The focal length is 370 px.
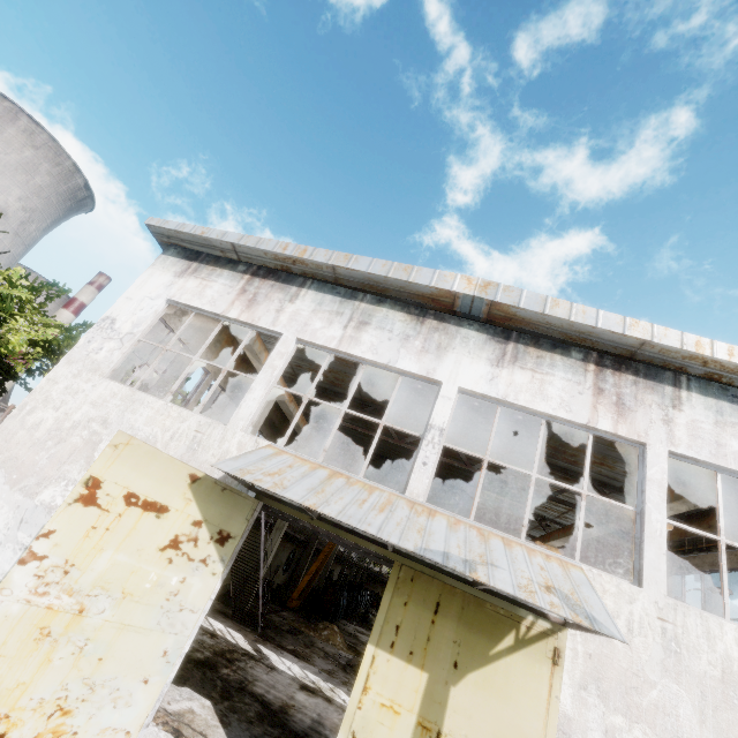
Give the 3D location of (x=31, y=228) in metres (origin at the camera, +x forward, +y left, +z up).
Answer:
(64.62, 59.07, 24.54)

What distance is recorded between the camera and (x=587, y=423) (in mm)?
7516

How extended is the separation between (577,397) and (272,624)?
17.3 meters

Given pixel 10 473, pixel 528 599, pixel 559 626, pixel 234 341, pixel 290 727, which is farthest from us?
pixel 234 341

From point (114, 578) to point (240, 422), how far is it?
3386mm

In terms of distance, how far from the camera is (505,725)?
530 centimetres

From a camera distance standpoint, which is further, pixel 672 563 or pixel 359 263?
pixel 672 563

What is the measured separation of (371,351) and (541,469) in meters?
10.4

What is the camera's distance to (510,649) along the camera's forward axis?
573cm

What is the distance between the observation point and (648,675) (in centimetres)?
548

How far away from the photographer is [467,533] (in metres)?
6.16

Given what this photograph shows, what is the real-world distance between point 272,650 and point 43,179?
8358 centimetres

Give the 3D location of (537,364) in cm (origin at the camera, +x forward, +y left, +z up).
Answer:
(829, -379, 9)

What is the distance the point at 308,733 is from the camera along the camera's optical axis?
28.1 feet

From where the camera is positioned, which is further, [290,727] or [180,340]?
[180,340]

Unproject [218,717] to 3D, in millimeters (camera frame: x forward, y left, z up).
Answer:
(7547, 3078, -7134)

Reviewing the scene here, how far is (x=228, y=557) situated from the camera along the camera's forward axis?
6645 mm

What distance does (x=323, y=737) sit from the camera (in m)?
8.74

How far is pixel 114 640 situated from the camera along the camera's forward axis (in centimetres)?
537

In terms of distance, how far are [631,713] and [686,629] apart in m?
1.54

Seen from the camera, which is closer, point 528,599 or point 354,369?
point 528,599

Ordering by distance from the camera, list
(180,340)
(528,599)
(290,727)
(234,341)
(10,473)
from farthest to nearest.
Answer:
(234,341), (180,340), (290,727), (10,473), (528,599)

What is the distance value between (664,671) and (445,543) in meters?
3.74
